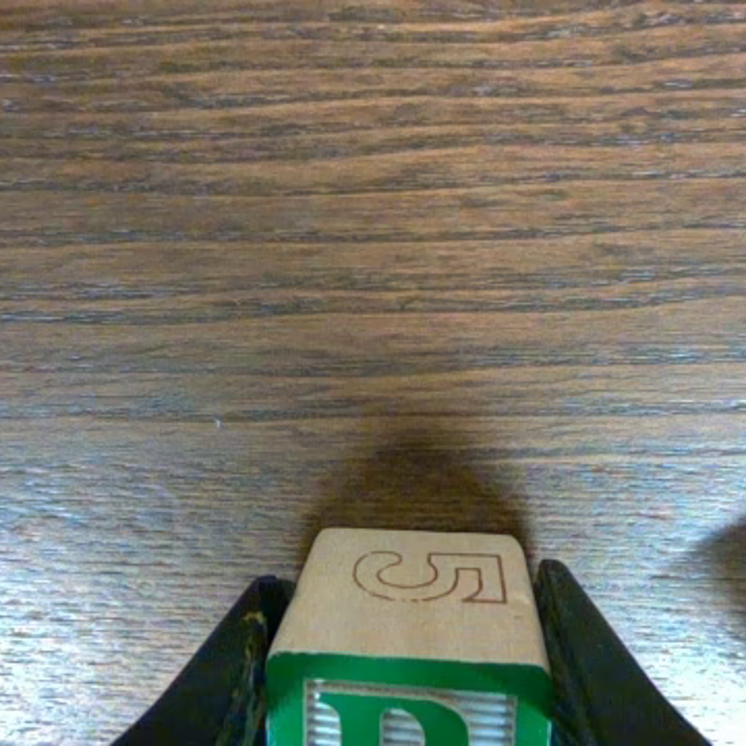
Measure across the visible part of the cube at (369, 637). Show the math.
Actual size ≈ 3.0 cm
Opposite edges: (276, 637), (541, 637)
Size in pixels = 541 − 276 = 265 px
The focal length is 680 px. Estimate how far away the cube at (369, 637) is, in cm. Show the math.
Depth = focal length × actual size / size in pixels = 680 × 3.0 / 265 = 7.7 cm
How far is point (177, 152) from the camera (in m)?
0.091
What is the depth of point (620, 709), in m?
0.061
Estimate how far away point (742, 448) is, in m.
0.096
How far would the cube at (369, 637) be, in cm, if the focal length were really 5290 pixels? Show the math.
Depth = focal length × actual size / size in pixels = 5290 × 3.0 / 265 = 59.9 cm
